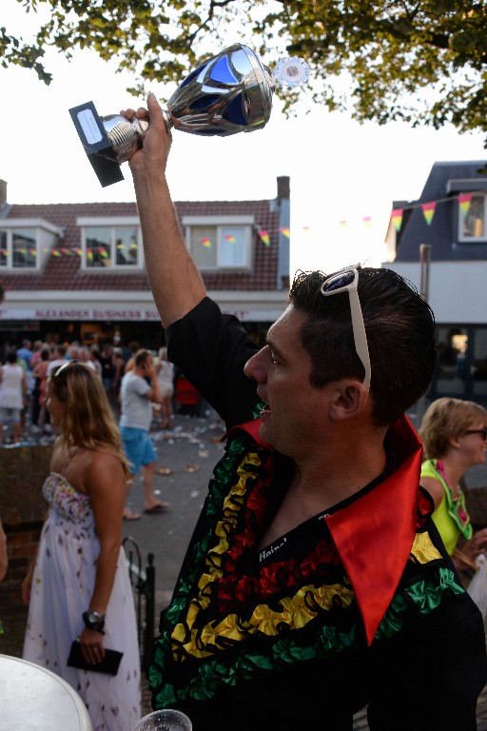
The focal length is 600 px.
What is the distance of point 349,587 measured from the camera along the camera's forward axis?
1157 mm

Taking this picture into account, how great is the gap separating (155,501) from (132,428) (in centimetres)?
96

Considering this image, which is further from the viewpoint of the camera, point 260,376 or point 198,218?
point 198,218

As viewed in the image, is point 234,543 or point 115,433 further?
point 115,433

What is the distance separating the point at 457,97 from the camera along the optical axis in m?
4.75

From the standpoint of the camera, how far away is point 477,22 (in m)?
3.26

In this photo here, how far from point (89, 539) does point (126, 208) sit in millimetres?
24795

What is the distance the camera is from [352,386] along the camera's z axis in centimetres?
121

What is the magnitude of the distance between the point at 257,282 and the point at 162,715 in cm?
2236

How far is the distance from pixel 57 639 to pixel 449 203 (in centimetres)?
2015

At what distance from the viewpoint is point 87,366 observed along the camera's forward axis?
3109mm

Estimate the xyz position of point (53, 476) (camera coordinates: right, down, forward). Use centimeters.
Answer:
(-90, 53, 284)

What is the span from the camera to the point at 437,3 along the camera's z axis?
9.44 feet

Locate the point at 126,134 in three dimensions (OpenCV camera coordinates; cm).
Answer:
(-29, -57, 146)

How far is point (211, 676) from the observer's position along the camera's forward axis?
122 centimetres

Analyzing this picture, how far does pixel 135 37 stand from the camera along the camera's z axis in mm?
4023

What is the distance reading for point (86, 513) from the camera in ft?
9.02

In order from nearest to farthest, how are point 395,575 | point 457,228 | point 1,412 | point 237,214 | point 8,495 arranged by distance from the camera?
1. point 395,575
2. point 8,495
3. point 1,412
4. point 457,228
5. point 237,214

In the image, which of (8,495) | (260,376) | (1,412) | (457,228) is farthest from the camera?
(457,228)

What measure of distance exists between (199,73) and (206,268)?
2276 cm

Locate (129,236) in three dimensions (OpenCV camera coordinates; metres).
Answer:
(-4.66, -5.29, 24.48)

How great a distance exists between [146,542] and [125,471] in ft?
12.0

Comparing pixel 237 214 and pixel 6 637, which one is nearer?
pixel 6 637
